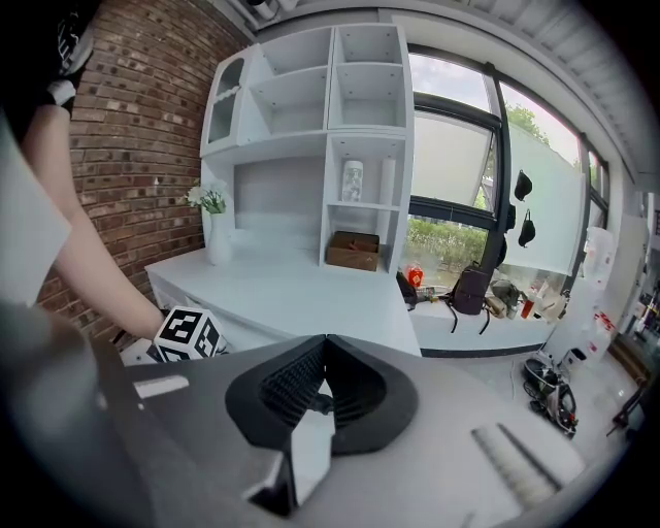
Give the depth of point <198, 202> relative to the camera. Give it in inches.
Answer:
16.0 inches
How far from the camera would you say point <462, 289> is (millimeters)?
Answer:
885 millimeters
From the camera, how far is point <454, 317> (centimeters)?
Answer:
83.3 centimeters
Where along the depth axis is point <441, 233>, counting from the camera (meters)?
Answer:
1.053 meters
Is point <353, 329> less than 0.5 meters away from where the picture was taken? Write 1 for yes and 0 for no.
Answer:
1
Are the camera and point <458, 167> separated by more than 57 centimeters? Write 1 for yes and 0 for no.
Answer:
1
